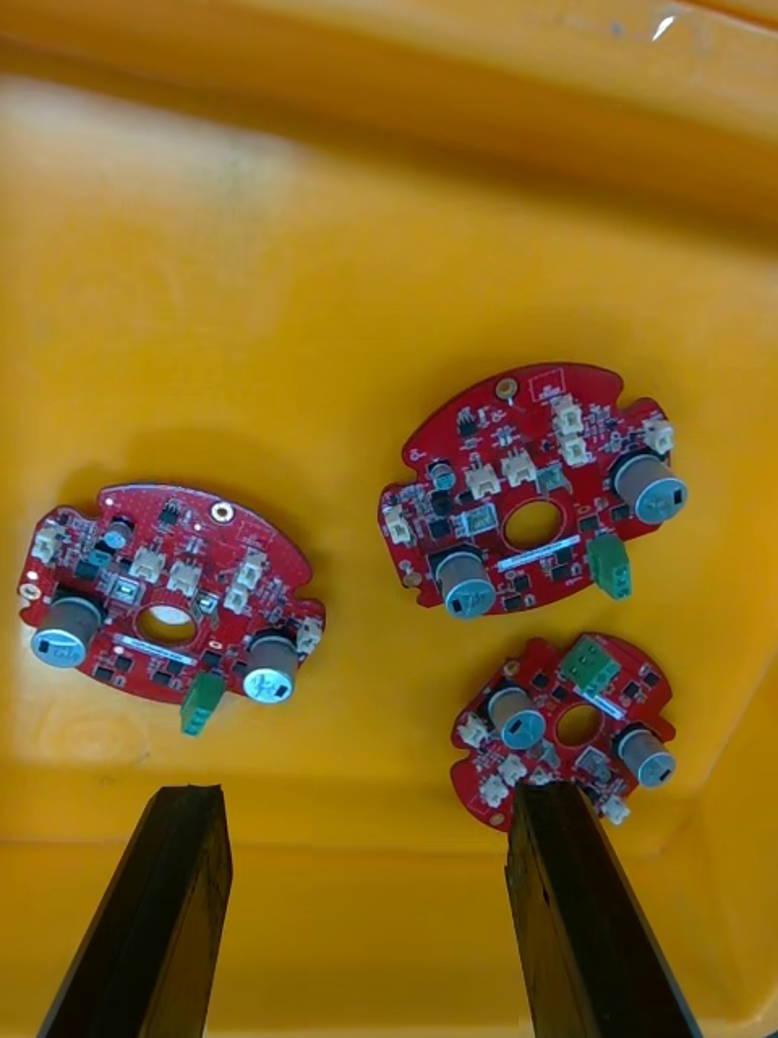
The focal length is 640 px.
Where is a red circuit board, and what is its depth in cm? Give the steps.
Position in the image: (64, 549)
Edge pixels: (31, 547), (317, 643)
Size in the image = √((317 - 31)² + (643 - 547)²) = 302 px
Real size ≈ 8.7 cm
Distance from the camera = focal length · real size / size in the image = 640 · 8.7 / 302 = 18.4 cm
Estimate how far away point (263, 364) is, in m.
0.18
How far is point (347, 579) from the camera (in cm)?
21.2
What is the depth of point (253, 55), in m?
0.15
